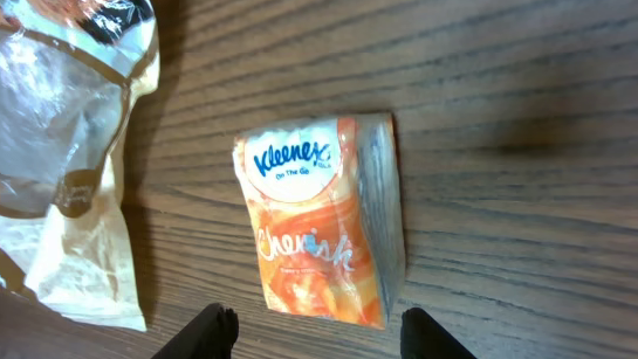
### which one is more distant the spot at (76, 81) or the spot at (93, 301)
the spot at (93, 301)

### does the camera sit more than 9 centimeters from the spot at (226, 215)
yes

### distance camera the spot at (69, 158)
16.8 centimeters

### Tell me how far it is between the spot at (320, 328) and the spot at (372, 32).
13.2 centimeters

### Which one's further back, the spot at (320, 328) or the spot at (372, 32)?
the spot at (320, 328)

### Tell me the distance between the camera and the spot at (109, 192).
18.7 centimeters

### How far are the spot at (69, 158) and the spot at (93, 301) from each other?
8.0 centimeters

